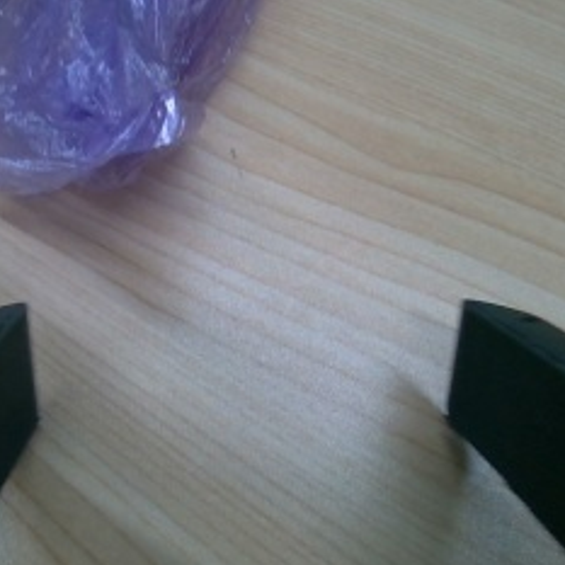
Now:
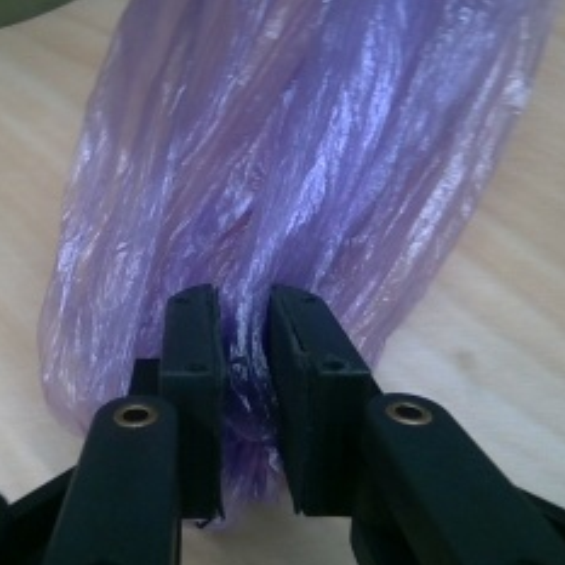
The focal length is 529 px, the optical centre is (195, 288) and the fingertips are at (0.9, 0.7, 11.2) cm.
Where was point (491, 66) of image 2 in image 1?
out of view
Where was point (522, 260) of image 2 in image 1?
[278, 81]
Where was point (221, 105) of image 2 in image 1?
out of view
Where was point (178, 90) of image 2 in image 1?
out of view
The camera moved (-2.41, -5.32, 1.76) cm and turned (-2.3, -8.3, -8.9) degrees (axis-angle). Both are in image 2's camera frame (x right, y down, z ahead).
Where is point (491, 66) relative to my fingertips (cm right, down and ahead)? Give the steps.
In image 1: out of view, so can't triangulate
Estimated depth ≈ 14.1 cm
Right of the camera = (x - centre x) · depth / focal length = (491 - 195) · 14.1 / 529 = 7.9 cm
Down from the camera = (y - centre y) · depth / focal length = (66 - 288) · 14.1 / 529 = -5.9 cm
From the fingertips = (right, down, depth) - fingertips = (7.9, -5.9, 14.1) - (0.9, 0.7, 11.2) = (7.0, -6.6, 2.9) cm
Between the fingers? no
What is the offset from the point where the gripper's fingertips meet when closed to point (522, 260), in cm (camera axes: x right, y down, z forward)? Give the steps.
In image 1: (278, 81)
Lens distortion: small
Corrected for the turn = (278, 81) rotated by (2.3, 8.3, 8.9) degrees = (396, 70)
Disparity in y = 70 - 260 = -190 px
Pixels from centre = 70 - 288 = -218 px
Depth = (focal length · move down - pixels from centre · move ahead) / disparity = (529 · (-5.32) - (-218) · 1.76) / (-190) = (-2814.28 - (-383.68)) / (-190) = -2430.6 / (-190) = 12.8 cm
Right of the camera = (x - centre x) · depth / focal length = (522 - 195) · 12.8 / 529 = 7.9 cm
Down from the camera = (y - centre y) · depth / focal length = (260 - 288) · 12.8 / 529 = -0.7 cm
From the fingertips = (right, down, depth) - fingertips = (7.9, -0.7, 12.8) - (0.9, 0.7, 11.2) = (7.0, -1.4, 1.6) cm
Between the fingers? no
